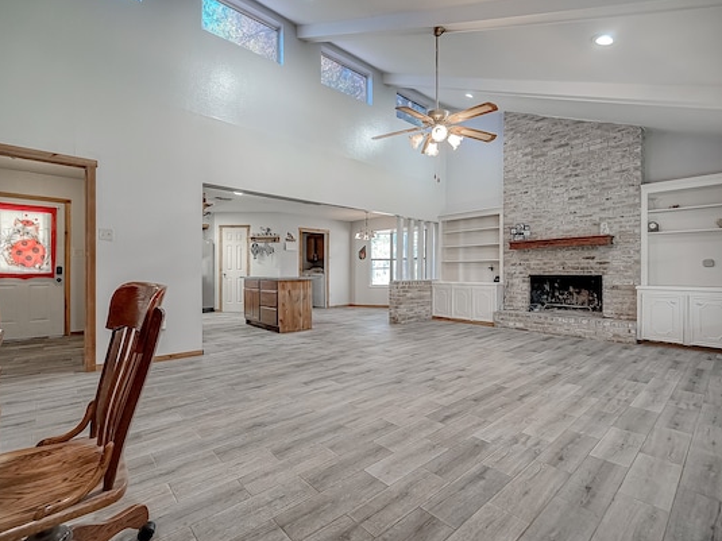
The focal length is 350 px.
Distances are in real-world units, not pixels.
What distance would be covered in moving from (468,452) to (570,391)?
164cm

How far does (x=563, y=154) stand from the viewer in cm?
658

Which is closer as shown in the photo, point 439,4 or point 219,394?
point 219,394

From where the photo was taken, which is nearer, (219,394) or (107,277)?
(219,394)

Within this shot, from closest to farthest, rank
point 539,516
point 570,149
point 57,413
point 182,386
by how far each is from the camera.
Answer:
point 539,516
point 57,413
point 182,386
point 570,149

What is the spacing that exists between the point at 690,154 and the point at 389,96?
498 cm

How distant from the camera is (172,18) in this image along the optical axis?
4193mm

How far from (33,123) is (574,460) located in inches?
206

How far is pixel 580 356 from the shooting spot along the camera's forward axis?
4572 millimetres

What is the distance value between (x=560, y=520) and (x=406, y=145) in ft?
22.9

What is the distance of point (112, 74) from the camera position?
12.5ft

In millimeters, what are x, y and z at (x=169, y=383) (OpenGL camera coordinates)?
(-1825, -1078, -3313)

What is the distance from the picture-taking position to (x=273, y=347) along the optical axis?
16.6 ft

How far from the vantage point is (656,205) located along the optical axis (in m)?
5.73

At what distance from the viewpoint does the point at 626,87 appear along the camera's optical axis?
179 inches

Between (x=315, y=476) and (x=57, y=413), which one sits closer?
(x=315, y=476)

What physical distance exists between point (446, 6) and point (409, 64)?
1980mm

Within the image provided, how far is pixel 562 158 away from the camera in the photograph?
660 cm

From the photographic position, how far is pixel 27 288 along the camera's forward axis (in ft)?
18.1

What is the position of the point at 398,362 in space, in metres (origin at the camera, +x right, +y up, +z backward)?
(0.44, -1.09, -4.21)

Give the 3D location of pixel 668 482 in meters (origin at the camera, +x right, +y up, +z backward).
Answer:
(1.58, -1.09, -1.84)

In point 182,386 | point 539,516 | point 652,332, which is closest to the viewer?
point 539,516

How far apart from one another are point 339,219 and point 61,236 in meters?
6.86
